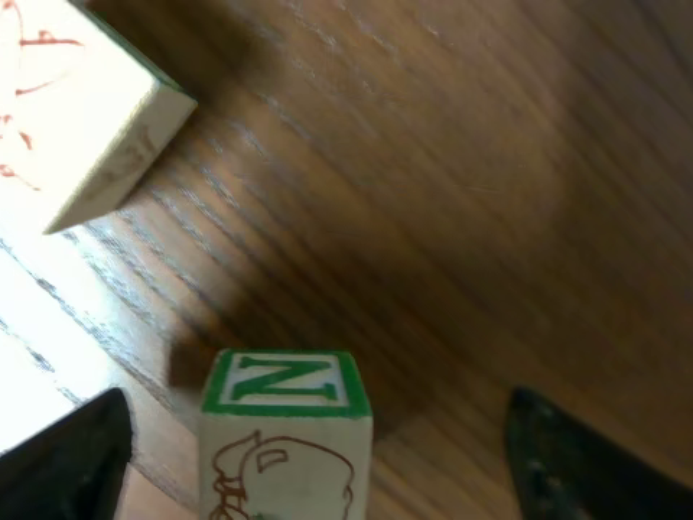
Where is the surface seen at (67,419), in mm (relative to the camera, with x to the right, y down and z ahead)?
(-48, 27, 76)

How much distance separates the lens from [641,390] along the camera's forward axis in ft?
0.390

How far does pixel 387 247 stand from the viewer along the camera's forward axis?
104 mm

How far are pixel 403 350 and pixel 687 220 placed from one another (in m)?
0.070

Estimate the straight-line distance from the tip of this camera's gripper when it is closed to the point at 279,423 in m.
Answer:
0.022

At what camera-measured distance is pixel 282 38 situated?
3.66 inches

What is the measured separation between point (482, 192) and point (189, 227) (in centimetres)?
6.4

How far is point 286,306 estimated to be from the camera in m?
0.105

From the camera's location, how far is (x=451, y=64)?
9.8 centimetres

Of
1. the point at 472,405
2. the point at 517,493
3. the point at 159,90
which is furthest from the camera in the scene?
the point at 472,405

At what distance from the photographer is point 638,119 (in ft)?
0.344

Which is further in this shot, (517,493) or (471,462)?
(471,462)

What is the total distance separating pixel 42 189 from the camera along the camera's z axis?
0.215ft

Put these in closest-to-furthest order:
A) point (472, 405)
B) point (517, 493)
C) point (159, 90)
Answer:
point (159, 90) < point (517, 493) < point (472, 405)

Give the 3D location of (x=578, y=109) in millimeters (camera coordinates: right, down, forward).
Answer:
(49, -32, 103)

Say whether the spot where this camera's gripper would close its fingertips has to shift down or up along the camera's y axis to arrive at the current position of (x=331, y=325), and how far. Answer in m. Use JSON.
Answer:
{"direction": "up", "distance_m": 0.020}

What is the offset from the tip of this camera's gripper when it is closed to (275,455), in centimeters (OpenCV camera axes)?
(-0.4, -0.3, -1.9)

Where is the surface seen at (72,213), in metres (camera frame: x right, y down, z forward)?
(-0.044, -0.007, 0.071)

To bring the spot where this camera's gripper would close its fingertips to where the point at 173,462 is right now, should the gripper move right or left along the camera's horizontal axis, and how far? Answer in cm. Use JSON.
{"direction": "left", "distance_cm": 3.4}

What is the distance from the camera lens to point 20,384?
0.333 feet

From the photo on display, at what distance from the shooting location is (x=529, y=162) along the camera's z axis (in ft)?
0.341

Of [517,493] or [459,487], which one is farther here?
[459,487]

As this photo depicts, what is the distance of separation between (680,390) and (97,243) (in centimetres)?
14.1

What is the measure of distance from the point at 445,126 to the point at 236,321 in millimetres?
62

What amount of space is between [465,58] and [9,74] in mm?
82

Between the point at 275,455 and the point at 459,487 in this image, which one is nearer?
the point at 275,455

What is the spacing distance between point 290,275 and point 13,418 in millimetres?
73
